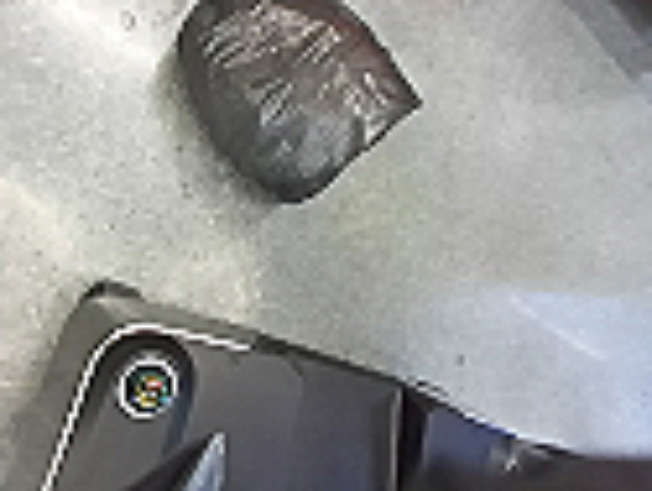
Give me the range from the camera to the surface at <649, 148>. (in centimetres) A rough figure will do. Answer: about 156 centimetres
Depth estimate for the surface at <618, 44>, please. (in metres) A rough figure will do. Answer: about 1.47 metres
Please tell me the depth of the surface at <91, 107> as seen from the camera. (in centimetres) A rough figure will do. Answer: about 67 centimetres
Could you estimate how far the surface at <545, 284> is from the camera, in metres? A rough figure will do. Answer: about 1.26 metres
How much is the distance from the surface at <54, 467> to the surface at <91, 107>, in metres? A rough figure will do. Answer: about 0.50 metres
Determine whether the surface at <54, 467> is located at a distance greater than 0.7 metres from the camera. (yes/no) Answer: no
